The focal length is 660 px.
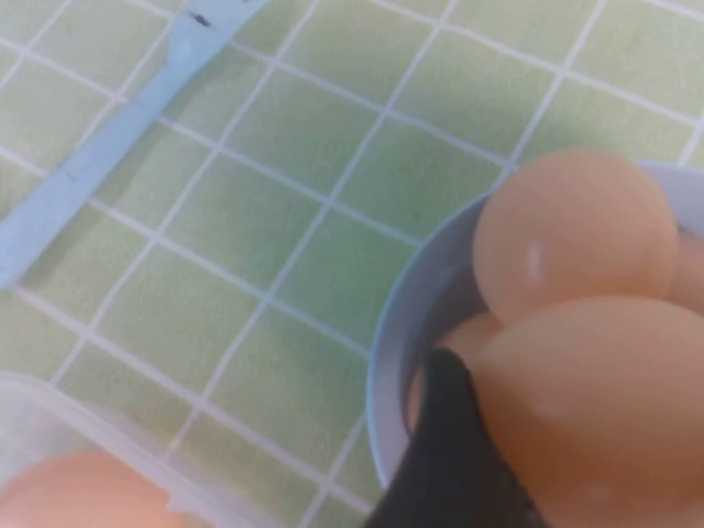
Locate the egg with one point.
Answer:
(600, 396)

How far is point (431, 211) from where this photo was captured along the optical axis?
21.2 centimetres

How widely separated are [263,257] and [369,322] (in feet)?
0.136

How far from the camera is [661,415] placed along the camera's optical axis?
0.314 ft

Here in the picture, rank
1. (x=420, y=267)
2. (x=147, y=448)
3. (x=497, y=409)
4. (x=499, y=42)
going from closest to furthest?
(x=497, y=409)
(x=420, y=267)
(x=147, y=448)
(x=499, y=42)

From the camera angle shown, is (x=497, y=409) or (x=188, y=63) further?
(x=188, y=63)

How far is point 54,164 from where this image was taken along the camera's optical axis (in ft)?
0.796

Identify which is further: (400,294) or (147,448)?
(147,448)

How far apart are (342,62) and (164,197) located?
79 mm

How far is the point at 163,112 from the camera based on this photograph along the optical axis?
9.61 inches

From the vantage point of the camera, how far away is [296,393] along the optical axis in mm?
200

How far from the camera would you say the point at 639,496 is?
0.314 ft

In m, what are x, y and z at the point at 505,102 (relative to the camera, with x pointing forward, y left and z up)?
(0.220, -0.054, 0.056)

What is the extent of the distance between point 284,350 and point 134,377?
0.049 m

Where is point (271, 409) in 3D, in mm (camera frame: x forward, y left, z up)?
(200, 22, -42)

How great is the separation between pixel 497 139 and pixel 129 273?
0.130 meters

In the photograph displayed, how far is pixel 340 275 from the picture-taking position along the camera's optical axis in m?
0.210

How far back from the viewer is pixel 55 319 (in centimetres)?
22.2
